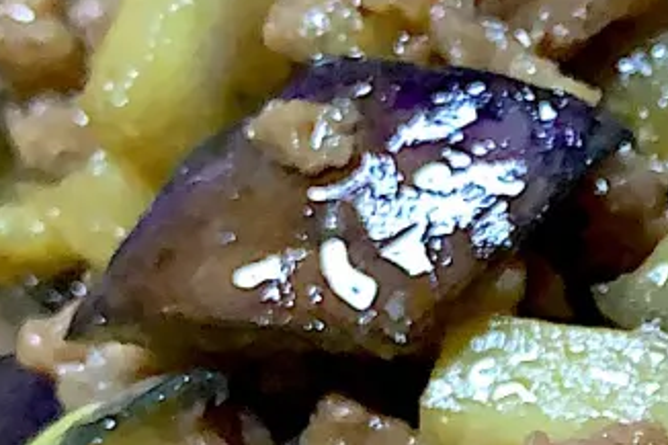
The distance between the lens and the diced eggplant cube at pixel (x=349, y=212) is 10.0 inches.
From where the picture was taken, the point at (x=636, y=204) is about 10.4 inches away.
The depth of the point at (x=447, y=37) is 10.5 inches.
